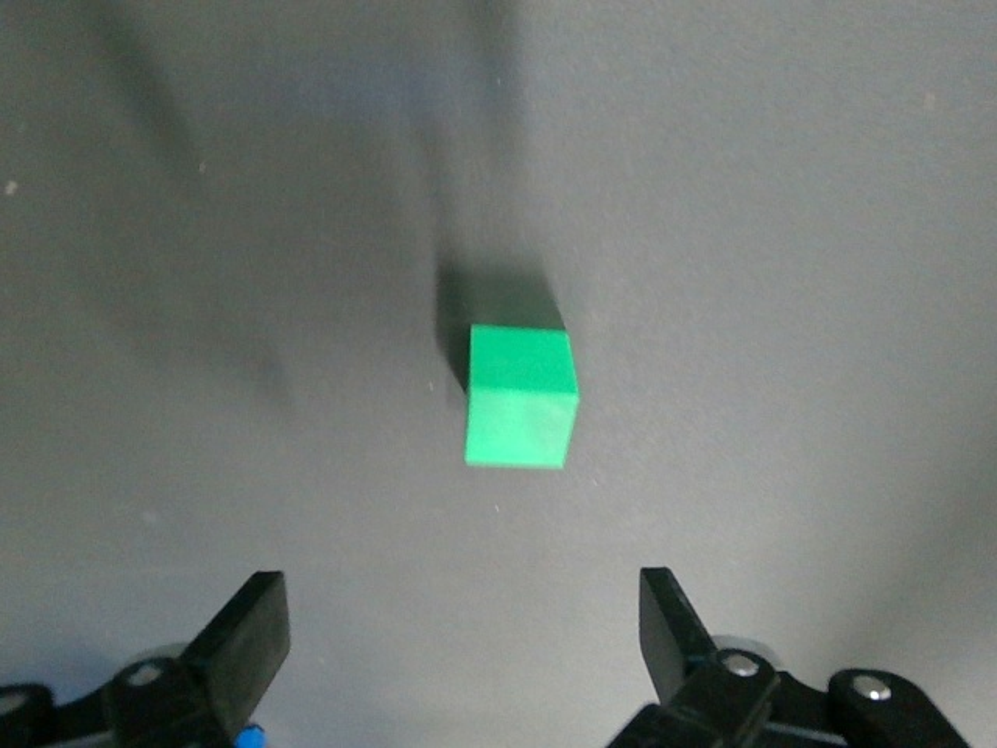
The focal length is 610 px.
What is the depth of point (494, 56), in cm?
15.9
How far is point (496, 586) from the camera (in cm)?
32.6
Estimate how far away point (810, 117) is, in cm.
17.2
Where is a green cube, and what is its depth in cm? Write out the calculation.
Position in the image: (521, 382)
Edge pixels: (520, 467), (526, 328)
Size in the image = √((526 - 520)² + (467 - 328)²) = 139 px
Actual size ≈ 4.9 cm
Depth = focal length × actual size / size in the image = 610 × 4.9 / 139 = 21.5 cm
